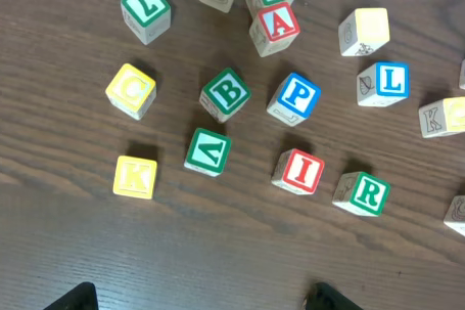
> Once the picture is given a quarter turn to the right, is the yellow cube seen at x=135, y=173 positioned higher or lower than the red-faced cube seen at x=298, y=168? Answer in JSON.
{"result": "higher"}
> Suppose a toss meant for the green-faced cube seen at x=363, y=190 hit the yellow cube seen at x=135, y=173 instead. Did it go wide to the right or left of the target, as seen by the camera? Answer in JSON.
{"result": "left"}
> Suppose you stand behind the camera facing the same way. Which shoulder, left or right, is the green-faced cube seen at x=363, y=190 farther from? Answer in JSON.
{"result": "left"}
